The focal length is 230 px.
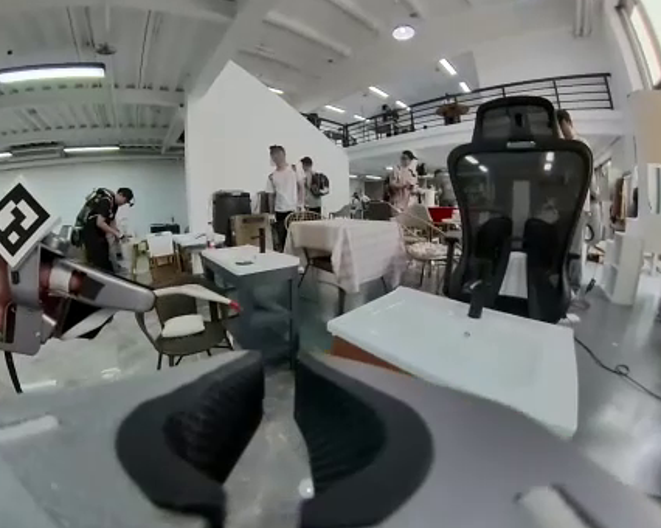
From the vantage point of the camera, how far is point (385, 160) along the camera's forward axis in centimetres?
663.7

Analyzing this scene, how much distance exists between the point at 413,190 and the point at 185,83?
3.734m

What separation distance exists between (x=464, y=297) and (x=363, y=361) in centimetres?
56.7

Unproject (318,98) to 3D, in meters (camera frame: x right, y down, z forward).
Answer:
(-0.143, -4.757, 5.859)

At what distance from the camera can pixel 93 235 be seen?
81.69 inches

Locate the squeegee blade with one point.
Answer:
(194,295)

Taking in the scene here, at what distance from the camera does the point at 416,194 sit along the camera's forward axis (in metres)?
3.611

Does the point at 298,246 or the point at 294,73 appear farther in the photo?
the point at 294,73

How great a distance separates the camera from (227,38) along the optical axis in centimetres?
136.1

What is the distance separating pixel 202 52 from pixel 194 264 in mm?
2472

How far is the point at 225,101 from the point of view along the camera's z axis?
282.6 centimetres

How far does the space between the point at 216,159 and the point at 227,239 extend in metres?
1.204

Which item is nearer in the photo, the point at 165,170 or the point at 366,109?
the point at 165,170

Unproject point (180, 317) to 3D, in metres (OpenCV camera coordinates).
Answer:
(-0.934, 0.368, 1.289)

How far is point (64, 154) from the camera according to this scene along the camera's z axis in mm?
2591

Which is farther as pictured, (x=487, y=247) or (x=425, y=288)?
(x=425, y=288)

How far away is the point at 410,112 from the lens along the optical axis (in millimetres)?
5893

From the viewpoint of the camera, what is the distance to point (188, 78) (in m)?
2.101
